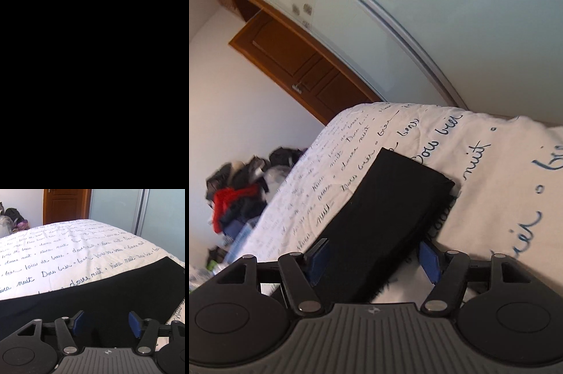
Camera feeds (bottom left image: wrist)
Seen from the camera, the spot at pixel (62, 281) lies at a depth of 0.273 m.
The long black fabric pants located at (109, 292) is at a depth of 0.240 m.
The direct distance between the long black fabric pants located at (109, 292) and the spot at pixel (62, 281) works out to 0.107 m.
